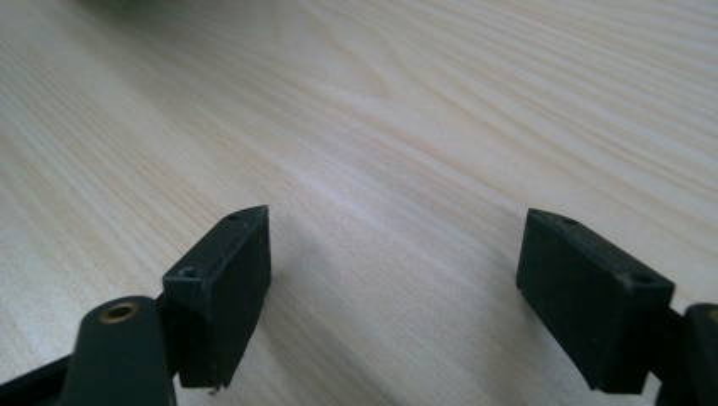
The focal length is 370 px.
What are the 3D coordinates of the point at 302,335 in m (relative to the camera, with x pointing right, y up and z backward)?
(-0.015, -0.036, -0.100)

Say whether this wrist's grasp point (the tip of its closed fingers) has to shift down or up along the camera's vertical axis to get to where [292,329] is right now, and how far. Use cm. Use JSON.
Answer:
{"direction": "down", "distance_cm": 2.8}

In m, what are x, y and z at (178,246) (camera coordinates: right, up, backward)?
(-0.055, -0.013, -0.113)

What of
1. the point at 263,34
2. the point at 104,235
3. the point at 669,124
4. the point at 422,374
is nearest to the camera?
the point at 422,374

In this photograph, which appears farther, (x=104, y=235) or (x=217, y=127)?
(x=217, y=127)

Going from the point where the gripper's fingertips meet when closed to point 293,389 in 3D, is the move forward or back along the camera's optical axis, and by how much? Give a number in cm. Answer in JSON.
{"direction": "back", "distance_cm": 1.9}

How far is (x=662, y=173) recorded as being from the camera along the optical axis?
0.125 meters

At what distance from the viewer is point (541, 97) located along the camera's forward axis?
0.470ft

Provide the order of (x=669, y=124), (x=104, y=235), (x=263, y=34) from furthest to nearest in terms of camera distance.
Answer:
(x=263, y=34)
(x=669, y=124)
(x=104, y=235)

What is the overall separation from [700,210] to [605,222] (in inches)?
1.24

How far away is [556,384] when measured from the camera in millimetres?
93

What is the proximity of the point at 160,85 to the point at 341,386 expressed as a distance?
0.434 ft

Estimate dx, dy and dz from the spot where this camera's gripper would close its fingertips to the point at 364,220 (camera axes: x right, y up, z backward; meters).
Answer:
(-0.007, 0.001, -0.005)

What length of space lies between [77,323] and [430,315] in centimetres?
9.8

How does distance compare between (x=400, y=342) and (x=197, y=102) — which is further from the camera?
(x=197, y=102)

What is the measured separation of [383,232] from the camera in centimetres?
11.5

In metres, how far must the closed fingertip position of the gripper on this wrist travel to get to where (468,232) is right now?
0.026

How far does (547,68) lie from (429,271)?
105 mm

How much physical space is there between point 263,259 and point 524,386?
0.240 ft

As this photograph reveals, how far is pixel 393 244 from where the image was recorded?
0.113 m

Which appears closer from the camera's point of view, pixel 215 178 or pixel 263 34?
pixel 215 178

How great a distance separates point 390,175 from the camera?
12.6cm

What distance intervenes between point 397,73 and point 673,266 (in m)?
0.114

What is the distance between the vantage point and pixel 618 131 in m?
0.135

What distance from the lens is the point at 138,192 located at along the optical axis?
0.403 feet

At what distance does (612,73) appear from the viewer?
0.150m

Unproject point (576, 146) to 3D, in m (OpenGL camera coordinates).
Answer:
(0.078, 0.020, -0.131)
